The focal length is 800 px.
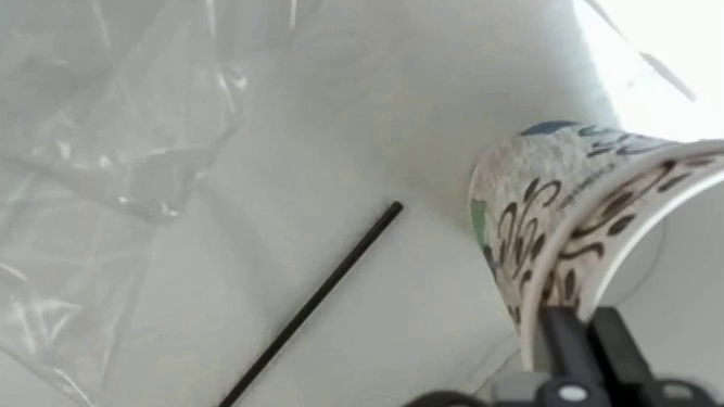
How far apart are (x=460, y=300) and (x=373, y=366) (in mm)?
46

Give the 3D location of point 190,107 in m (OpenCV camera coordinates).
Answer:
(-0.040, -0.022, 0.195)

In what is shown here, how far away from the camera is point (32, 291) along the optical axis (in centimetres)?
23.0

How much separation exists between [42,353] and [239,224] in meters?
0.085

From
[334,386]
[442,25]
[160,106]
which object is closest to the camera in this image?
[160,106]

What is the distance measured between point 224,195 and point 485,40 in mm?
108

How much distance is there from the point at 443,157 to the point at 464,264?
0.147ft

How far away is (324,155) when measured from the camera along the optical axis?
0.956 feet

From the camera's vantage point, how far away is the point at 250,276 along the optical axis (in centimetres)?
30.7

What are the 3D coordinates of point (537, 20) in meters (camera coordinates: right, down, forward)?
(0.061, -0.063, 0.277)

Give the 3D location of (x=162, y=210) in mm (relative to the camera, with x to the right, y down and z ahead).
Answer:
(-52, 2, 214)

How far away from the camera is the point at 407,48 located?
0.278 metres

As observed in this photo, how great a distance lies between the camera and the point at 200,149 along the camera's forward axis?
0.659ft

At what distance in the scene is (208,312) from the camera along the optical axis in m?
0.312

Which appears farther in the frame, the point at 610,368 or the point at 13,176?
the point at 13,176

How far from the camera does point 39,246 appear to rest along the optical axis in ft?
0.729

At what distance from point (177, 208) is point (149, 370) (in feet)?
0.430

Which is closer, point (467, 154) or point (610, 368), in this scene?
point (610, 368)

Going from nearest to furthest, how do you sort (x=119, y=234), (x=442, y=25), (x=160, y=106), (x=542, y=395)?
1. (x=542, y=395)
2. (x=160, y=106)
3. (x=119, y=234)
4. (x=442, y=25)

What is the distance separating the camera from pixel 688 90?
28.9cm

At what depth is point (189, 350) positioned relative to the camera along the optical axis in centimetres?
31.8

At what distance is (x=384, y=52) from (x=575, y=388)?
0.579ft

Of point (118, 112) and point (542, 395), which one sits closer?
point (542, 395)
